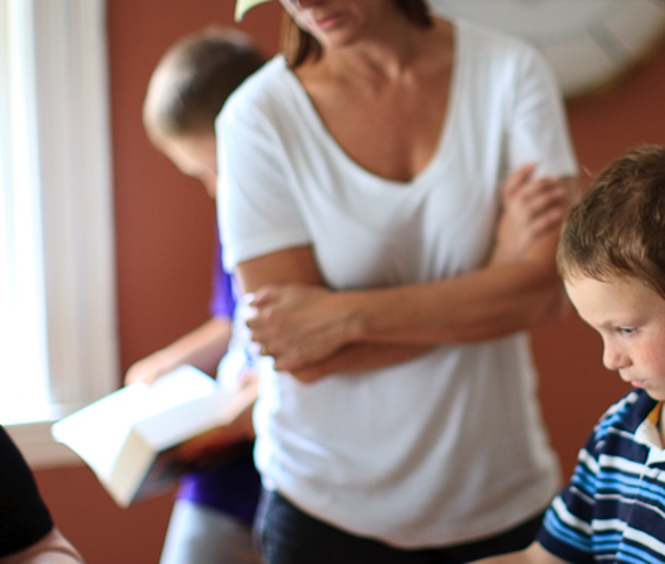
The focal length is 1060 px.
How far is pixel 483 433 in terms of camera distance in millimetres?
1464

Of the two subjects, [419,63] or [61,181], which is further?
[61,181]

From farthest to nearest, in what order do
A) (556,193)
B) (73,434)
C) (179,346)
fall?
1. (179,346)
2. (73,434)
3. (556,193)

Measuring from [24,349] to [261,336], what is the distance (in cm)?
102

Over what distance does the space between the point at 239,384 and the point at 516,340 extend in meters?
0.51

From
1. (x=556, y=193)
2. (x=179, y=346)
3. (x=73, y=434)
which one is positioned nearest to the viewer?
(x=556, y=193)

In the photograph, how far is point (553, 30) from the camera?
96.8 inches

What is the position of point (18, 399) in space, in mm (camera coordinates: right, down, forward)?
(-670, 250, 2298)

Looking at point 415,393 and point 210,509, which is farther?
point 210,509

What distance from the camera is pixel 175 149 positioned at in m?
1.94

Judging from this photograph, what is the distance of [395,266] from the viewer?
1470mm

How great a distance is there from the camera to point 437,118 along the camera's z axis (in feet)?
4.88

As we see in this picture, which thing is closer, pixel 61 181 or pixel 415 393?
pixel 415 393

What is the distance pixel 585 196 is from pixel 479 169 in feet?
1.29

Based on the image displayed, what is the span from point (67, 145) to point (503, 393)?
3.70 ft

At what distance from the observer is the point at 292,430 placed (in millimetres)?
1510

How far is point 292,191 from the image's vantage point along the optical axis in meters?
1.48

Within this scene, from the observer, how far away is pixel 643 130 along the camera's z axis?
2.56m

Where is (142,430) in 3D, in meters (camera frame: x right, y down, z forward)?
(-0.29, 0.23, 1.63)

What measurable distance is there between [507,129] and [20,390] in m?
1.32

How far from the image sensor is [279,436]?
5.00ft

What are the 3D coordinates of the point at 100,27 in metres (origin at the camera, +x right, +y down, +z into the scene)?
(-0.47, -0.51, 2.16)

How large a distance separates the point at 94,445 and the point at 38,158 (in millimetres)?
738
